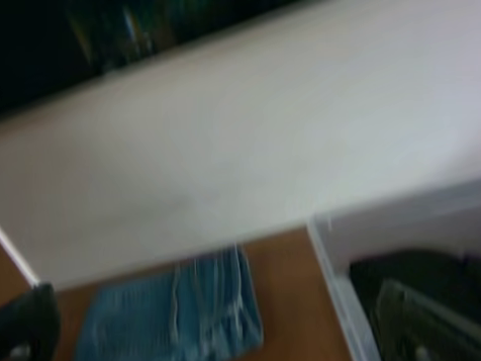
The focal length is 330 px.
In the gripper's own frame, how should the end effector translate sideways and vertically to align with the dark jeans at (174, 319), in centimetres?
7.0 centimetres left, 32.7 centimetres down
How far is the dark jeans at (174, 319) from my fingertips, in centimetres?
43.6 centimetres
